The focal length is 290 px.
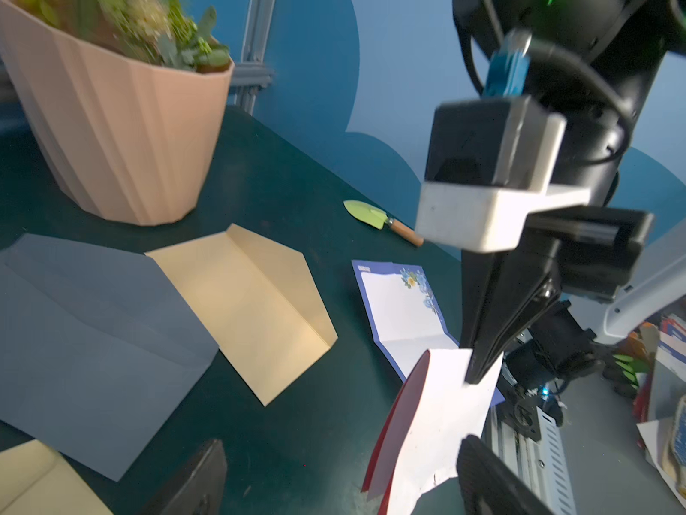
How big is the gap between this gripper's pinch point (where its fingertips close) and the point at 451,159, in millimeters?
100

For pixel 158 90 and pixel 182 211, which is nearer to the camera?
pixel 158 90

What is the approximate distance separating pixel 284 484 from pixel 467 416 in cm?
16.7

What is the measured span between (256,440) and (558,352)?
38.8 cm

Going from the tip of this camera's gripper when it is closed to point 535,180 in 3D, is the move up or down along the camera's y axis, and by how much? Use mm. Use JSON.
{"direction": "up", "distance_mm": 82}

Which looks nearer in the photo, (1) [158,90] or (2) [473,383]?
(2) [473,383]

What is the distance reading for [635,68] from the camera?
0.477 ft

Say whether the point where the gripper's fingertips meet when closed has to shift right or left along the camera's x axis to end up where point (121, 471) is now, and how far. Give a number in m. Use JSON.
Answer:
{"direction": "left", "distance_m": 0.160}

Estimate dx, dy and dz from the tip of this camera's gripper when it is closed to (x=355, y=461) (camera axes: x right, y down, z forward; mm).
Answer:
(13, 135, 185)

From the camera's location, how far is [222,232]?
1.298 feet

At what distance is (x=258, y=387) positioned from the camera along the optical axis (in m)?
0.283

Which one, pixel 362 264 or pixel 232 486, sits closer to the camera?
pixel 232 486

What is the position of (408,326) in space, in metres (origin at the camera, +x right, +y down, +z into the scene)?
(0.098, 0.099, 0.426)

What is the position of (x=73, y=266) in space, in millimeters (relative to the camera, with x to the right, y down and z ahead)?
(-262, 9, 278)

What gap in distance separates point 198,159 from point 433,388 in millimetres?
312

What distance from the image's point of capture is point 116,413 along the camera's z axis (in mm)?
219

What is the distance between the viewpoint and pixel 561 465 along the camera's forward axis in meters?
0.386

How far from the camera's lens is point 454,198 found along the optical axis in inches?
4.19

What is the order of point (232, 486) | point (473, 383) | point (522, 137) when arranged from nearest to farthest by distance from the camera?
1. point (522, 137)
2. point (473, 383)
3. point (232, 486)

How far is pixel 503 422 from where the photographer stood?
0.386 meters

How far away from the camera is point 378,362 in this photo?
37.2 centimetres

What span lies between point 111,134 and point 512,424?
0.552 meters

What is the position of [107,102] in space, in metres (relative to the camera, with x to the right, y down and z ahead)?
(-0.190, -0.117, 0.239)

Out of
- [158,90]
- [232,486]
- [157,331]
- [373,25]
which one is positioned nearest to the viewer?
[232,486]

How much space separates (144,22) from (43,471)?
349 mm

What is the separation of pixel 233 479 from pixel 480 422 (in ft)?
0.659

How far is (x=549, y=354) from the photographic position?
38.6cm
